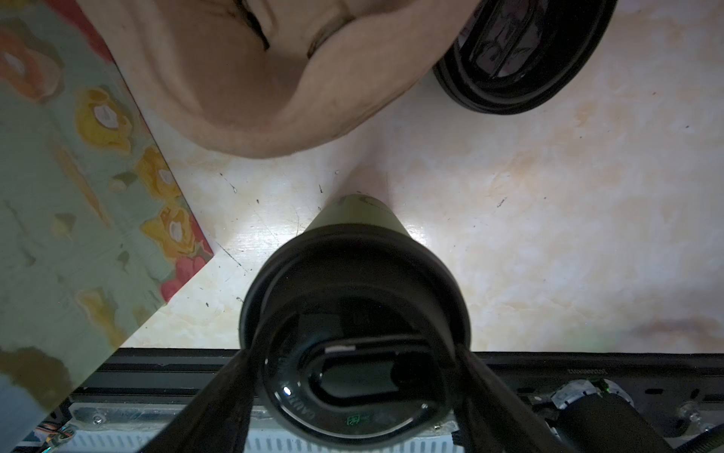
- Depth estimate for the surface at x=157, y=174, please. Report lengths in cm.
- 18.2 centimeters
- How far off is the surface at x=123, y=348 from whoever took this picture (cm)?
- 24.8 centimeters
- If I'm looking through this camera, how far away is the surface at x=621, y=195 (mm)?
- 186 millimeters
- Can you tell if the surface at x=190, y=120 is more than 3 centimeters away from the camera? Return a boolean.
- True
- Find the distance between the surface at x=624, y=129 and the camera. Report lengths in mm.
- 173 millimeters
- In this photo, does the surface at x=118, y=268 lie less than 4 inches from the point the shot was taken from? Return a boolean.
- False
